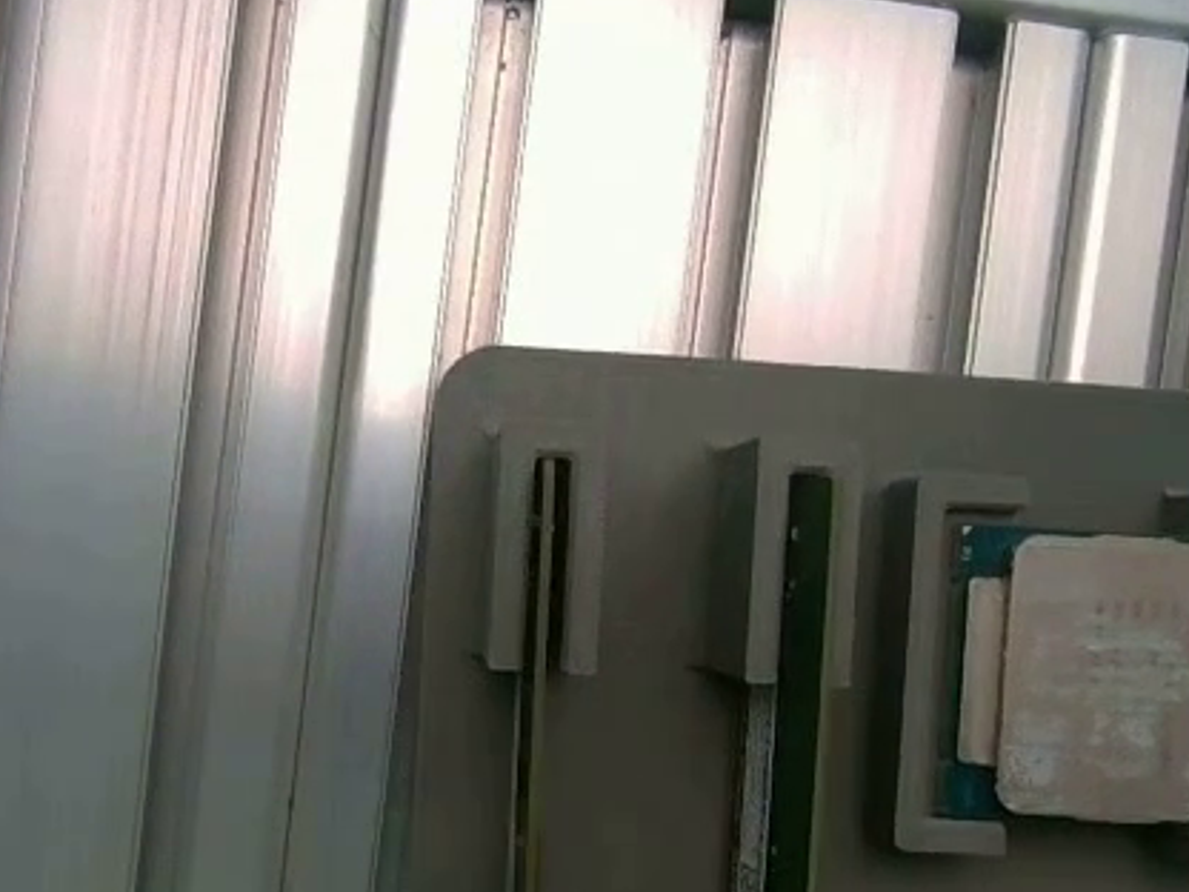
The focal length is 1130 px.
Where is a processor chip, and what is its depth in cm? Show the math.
Location: (1124, 673)
Endpoints: (1125, 821), (1147, 539)
Apparent span = √((1147 - 1125)² + (821 - 539)²) = 283 px
True span ≈ 4.3 cm
Distance from the camera = focal length · true span / apparent span = 1130 · 4.3 / 283 = 17.2 cm
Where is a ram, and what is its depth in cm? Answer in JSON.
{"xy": [527, 716], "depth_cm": 16.9}
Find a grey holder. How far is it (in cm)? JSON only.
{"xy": [655, 833], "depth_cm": 18.1}
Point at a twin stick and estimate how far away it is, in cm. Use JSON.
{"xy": [773, 744], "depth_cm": 16.7}
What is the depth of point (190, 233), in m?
0.19
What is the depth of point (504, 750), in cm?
18.0
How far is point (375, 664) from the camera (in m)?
0.19
